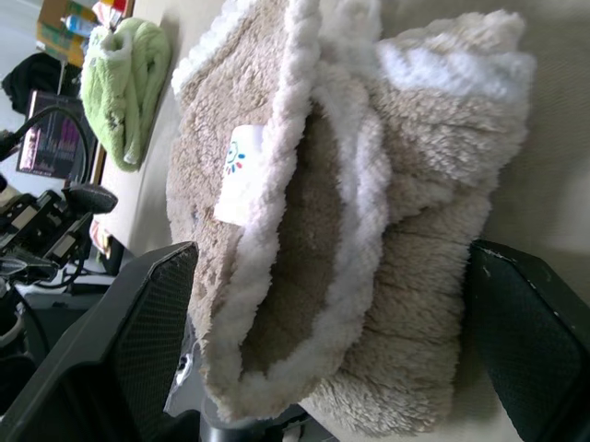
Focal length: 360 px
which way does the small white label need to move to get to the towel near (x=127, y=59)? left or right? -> left
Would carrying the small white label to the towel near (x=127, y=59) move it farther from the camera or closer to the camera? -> farther
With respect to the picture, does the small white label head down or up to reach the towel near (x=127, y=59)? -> up
